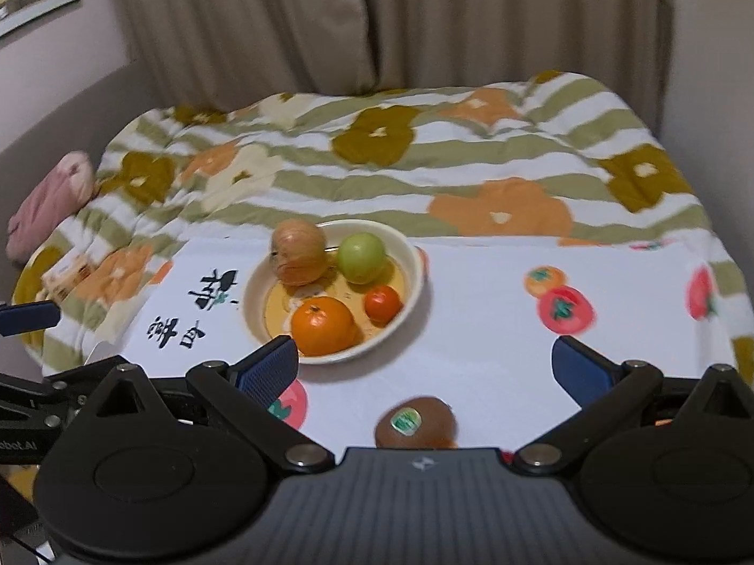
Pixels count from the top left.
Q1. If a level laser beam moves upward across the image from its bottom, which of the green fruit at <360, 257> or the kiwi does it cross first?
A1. the kiwi

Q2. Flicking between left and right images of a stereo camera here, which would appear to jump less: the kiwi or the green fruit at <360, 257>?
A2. the green fruit

